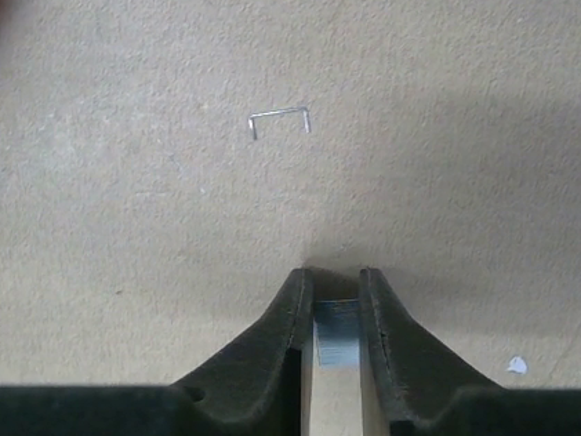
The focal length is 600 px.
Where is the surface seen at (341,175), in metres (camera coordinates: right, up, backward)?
(0.012, 0.010, -0.139)

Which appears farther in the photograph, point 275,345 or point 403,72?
point 403,72

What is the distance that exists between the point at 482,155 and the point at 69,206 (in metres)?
0.099

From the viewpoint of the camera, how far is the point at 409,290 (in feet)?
0.497

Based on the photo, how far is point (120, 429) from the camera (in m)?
0.034

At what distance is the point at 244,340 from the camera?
0.098m

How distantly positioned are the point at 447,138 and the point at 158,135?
0.216ft

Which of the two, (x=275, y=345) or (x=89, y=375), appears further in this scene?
(x=89, y=375)

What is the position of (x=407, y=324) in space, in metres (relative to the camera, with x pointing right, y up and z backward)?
(0.021, -0.019, -0.103)

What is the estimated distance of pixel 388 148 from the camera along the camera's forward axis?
0.444 feet

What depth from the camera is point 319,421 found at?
0.175 metres

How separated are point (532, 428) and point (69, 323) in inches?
6.10

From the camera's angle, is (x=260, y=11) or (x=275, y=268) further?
(x=275, y=268)

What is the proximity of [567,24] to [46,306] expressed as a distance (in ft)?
0.477

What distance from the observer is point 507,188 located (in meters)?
0.136

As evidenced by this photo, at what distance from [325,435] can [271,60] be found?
111 millimetres

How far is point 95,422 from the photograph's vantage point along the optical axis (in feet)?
0.111

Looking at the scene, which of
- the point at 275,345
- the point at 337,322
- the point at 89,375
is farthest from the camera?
the point at 89,375

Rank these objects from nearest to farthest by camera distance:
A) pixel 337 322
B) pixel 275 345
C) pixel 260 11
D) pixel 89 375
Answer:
pixel 275 345
pixel 260 11
pixel 337 322
pixel 89 375

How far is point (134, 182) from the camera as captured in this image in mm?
146

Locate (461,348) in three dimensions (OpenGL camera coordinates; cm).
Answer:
(4.6, -3.5, -15.8)

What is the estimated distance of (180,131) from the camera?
13.9 cm

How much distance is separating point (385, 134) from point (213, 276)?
0.057 meters
